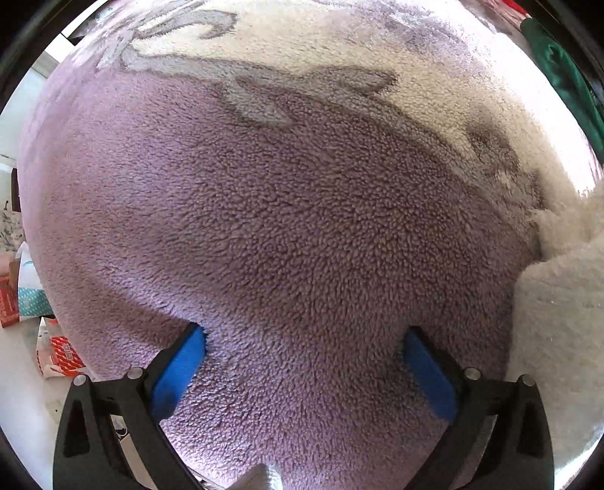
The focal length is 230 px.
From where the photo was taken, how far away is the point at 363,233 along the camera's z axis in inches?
4.30

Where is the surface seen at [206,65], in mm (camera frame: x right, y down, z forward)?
(-72, -139, 117)

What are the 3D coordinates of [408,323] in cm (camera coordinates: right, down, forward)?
(5.2, 3.4, 10.4)

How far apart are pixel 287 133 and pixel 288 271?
74 millimetres

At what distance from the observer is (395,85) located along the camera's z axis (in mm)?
113

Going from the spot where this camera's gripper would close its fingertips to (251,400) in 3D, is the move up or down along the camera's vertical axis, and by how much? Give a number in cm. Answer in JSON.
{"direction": "down", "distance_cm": 4.4}

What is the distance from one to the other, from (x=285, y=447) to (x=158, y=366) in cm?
9.2

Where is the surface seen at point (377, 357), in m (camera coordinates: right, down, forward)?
(0.036, 0.051, 0.104)

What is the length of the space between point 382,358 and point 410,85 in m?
0.168

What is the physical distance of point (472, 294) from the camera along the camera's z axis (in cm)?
10.3

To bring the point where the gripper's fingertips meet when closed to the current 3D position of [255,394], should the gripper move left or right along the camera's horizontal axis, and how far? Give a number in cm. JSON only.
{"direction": "left", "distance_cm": 2.6}

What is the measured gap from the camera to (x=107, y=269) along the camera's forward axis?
0.114 metres

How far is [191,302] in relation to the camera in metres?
0.110

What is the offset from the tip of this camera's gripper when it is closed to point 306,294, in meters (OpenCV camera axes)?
(0.001, -0.016, -0.023)

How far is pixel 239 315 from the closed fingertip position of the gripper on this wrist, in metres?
0.039

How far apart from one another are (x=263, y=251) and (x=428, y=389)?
0.320 ft

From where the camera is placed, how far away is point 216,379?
0.353ft

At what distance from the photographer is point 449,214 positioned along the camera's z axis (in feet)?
0.348

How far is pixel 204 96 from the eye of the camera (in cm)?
11.6

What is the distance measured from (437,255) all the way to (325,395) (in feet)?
0.304

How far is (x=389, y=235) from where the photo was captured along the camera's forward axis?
10.7 cm

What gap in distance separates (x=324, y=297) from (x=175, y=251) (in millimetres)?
82
